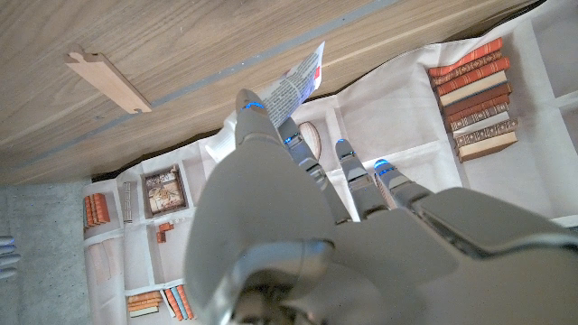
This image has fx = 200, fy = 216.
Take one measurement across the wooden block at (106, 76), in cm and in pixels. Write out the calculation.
Physical size ≈ 15.0 cm
Edges: (70, 49), (150, 110)
Size in pixels = √((150 − 70)² + (110 − 49)²) = 101 px
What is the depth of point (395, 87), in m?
0.433
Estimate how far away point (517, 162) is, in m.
0.403
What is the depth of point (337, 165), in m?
0.507
